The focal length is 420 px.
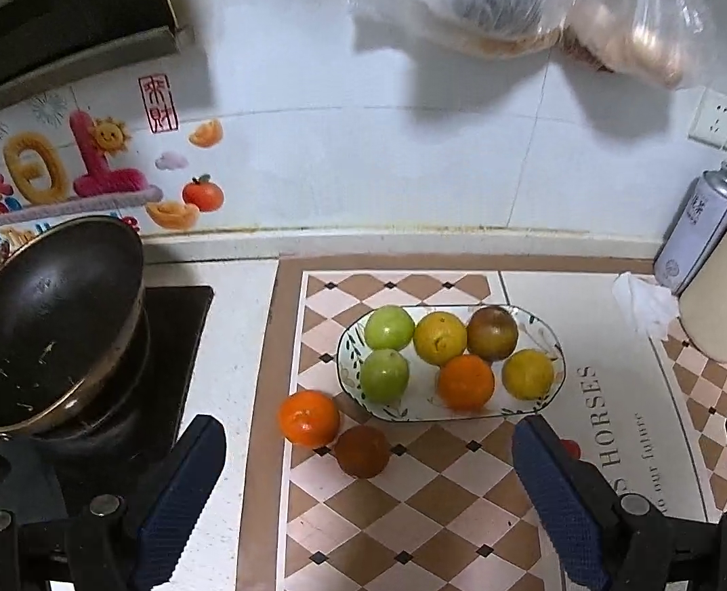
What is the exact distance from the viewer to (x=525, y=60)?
1.299 ft

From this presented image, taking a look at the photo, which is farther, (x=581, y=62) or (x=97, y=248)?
(x=97, y=248)

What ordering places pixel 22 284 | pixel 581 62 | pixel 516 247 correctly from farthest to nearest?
pixel 516 247, pixel 22 284, pixel 581 62

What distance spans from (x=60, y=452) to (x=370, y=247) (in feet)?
1.698

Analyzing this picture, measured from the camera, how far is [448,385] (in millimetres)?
423

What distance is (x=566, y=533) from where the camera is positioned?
0.249 ft

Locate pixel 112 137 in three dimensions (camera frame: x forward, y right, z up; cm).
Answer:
(45.3, -33.6, 21.2)

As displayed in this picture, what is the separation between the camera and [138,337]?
0.429 m

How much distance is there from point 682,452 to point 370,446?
409mm

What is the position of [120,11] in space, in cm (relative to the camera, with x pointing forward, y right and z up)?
(26.3, -22.1, 25.8)

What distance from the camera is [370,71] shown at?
41.6cm

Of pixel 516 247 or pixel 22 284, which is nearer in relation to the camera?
pixel 22 284

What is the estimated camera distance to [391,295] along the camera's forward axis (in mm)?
565

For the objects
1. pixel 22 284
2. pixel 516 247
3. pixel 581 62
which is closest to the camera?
pixel 581 62

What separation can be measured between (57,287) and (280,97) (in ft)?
1.285

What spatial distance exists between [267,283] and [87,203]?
0.318 m

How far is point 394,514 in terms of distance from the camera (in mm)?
375

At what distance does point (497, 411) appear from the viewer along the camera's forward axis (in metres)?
0.430

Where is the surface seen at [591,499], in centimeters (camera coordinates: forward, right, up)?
(7.4, 5.0, -4.5)

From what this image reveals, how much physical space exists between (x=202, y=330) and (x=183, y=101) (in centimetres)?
29.7

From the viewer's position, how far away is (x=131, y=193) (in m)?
0.524

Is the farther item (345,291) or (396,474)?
(345,291)

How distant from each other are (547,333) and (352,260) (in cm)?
29.4
